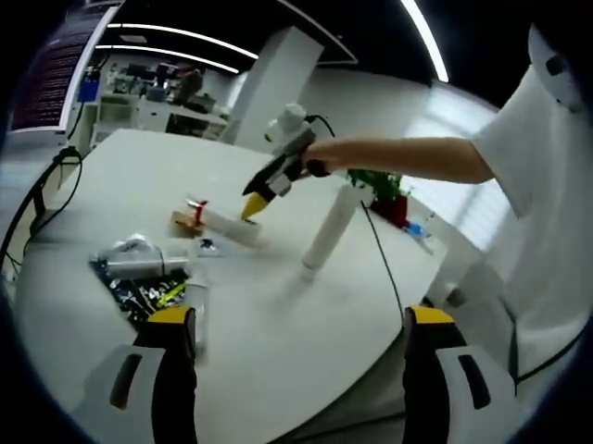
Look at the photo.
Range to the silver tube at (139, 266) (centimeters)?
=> about 18.0 centimeters
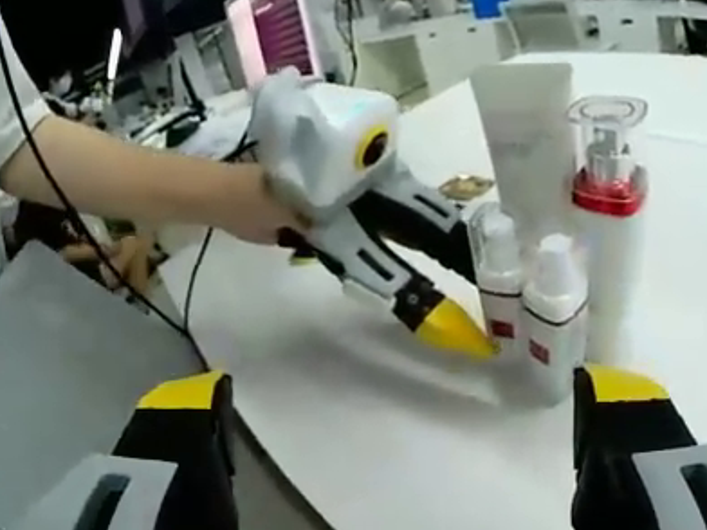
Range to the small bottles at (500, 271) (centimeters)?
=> about 18.7 centimeters
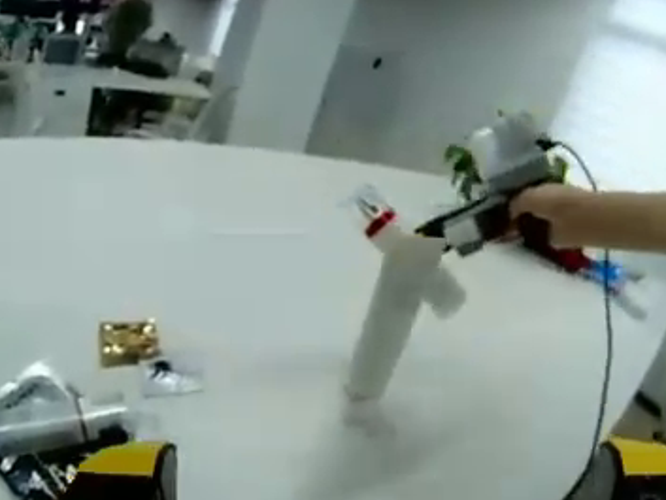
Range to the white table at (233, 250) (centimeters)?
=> about 60.7 centimeters
